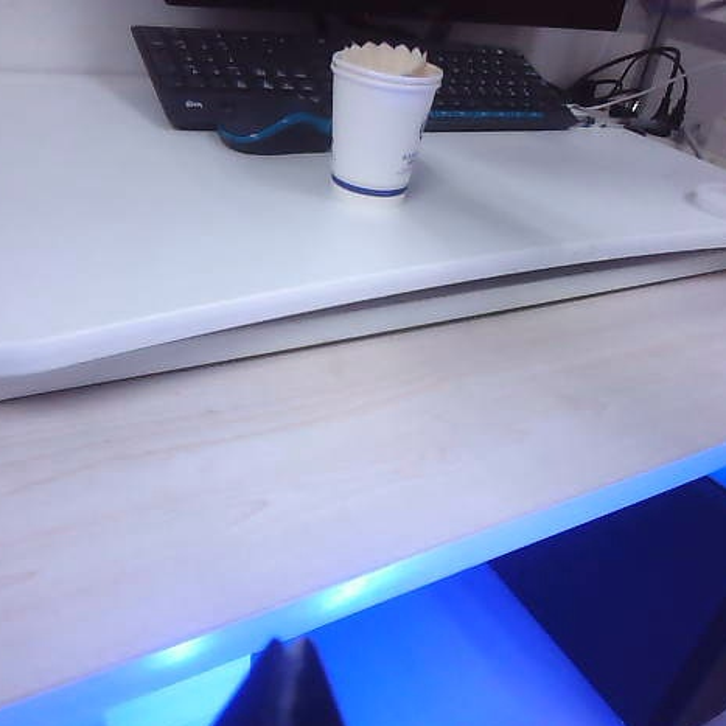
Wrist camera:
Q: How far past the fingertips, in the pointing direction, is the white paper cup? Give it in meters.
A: about 0.417 meters
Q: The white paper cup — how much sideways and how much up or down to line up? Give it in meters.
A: right 0.015 meters and up 0.009 meters
